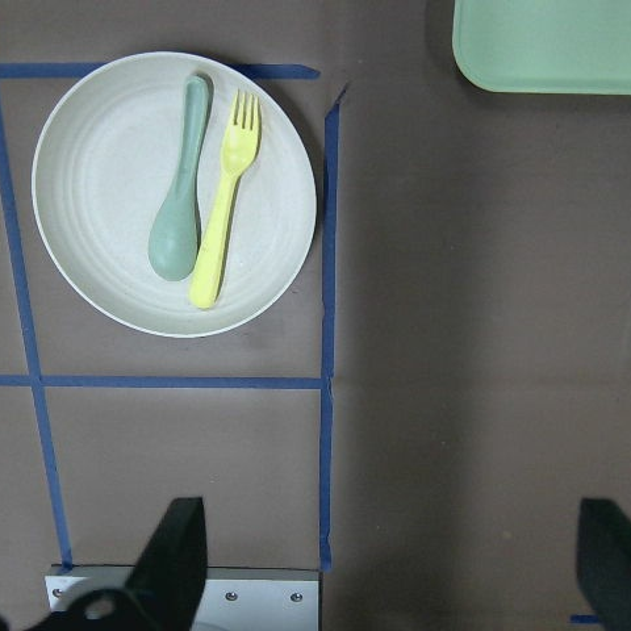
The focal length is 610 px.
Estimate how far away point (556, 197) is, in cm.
45.6
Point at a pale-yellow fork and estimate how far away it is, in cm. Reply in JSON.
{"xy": [225, 197], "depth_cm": 44.7}
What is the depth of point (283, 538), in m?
0.556
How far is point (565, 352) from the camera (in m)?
0.495
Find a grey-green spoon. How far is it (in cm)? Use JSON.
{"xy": [176, 197], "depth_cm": 45.5}
